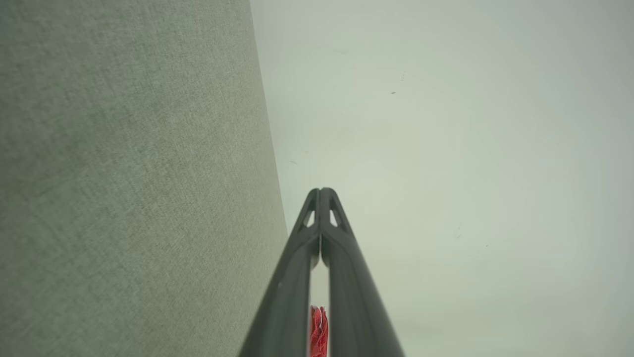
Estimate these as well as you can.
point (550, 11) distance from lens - 15 inches
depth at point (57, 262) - 4 inches
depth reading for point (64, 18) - 4 inches
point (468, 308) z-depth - 30 inches
